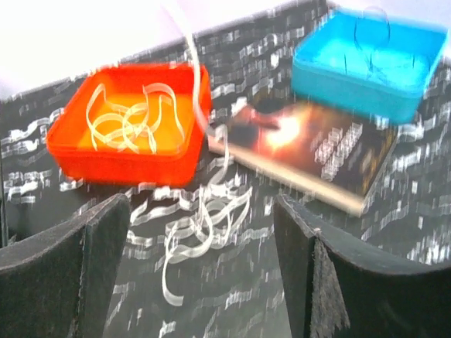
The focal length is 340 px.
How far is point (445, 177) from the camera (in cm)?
39.0
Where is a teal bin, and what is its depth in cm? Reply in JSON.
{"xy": [367, 58], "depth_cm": 57.1}
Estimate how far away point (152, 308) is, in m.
0.32
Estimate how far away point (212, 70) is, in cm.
59.5
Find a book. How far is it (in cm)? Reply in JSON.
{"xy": [319, 148], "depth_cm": 42.6}
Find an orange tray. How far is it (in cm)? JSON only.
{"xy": [164, 168], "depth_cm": 40.2}
